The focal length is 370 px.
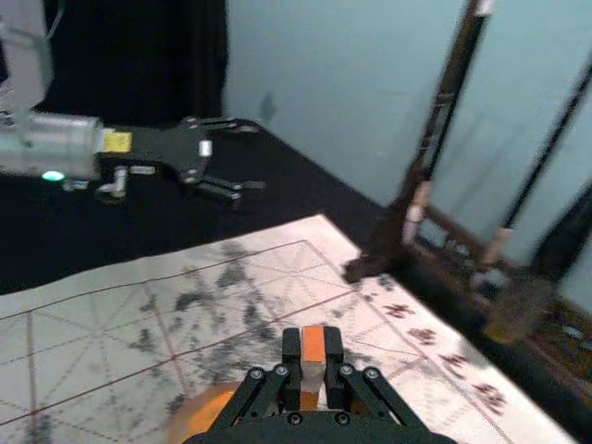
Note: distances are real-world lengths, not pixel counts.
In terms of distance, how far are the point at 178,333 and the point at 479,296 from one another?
26.8cm

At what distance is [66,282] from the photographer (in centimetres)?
35.5

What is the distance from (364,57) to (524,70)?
0.23 m

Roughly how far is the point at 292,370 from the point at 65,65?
0.86m

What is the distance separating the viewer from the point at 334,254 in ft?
1.46

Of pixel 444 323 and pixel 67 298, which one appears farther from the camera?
pixel 444 323

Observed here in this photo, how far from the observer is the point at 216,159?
0.64 m

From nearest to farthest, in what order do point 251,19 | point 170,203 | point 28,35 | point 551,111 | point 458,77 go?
point 28,35, point 458,77, point 551,111, point 170,203, point 251,19

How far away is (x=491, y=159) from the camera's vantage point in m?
0.41

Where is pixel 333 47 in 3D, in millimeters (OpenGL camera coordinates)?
(63, 278, -577)

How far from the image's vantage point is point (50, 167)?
0.30 meters

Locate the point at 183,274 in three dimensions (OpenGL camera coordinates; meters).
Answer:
(-0.117, -0.055, -0.388)

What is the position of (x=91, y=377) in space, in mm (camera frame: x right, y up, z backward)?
(-157, -120, -279)

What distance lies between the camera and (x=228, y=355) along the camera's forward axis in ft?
1.02

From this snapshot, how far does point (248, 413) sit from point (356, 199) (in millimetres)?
476

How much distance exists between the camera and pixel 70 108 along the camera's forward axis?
79.4 cm

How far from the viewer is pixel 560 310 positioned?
257mm

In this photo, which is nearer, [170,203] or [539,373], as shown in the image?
[539,373]

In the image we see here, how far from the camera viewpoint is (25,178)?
499 mm

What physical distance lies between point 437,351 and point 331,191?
30.9 centimetres

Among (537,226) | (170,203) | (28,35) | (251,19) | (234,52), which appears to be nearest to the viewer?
(28,35)

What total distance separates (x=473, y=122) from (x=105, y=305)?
0.43 m

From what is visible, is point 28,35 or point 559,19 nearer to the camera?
point 28,35
